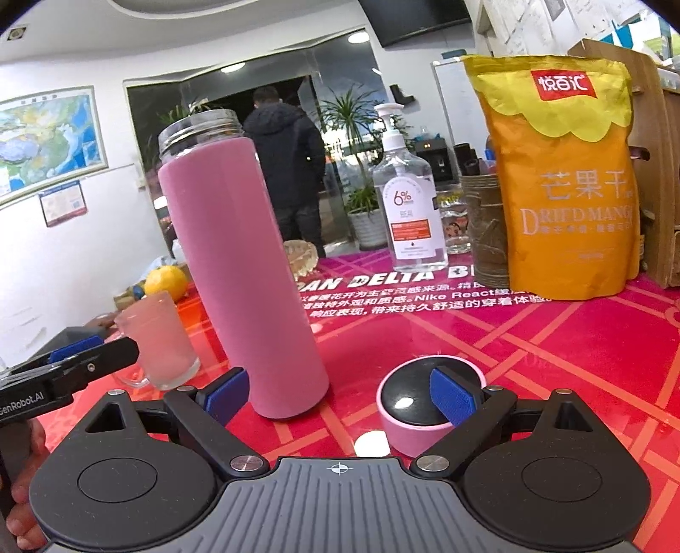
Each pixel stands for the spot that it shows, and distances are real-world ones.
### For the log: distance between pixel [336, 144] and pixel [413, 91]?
That's roughly 103.1 cm.

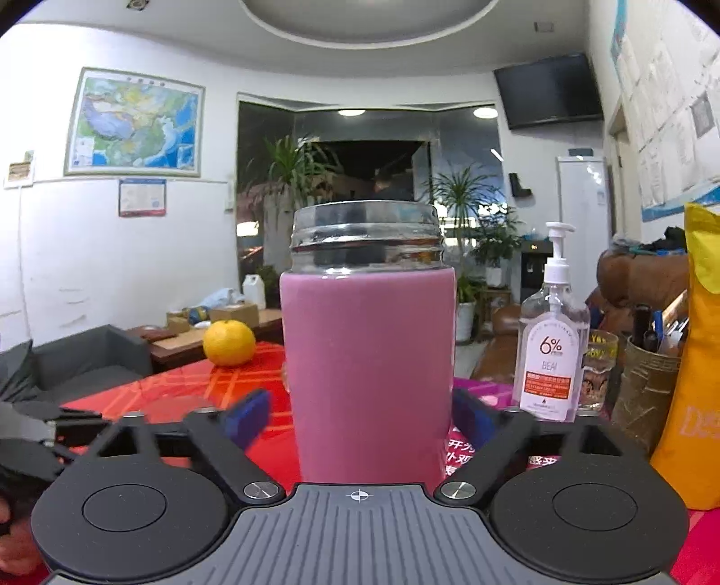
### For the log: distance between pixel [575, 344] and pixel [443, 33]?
That's roughly 314.6 cm.

